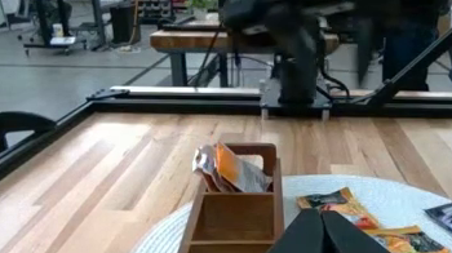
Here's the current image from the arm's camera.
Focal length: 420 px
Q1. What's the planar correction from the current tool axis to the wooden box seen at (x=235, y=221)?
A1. Left by 5.9 cm, then down by 12.7 cm

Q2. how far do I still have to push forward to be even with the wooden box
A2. 24.2 cm

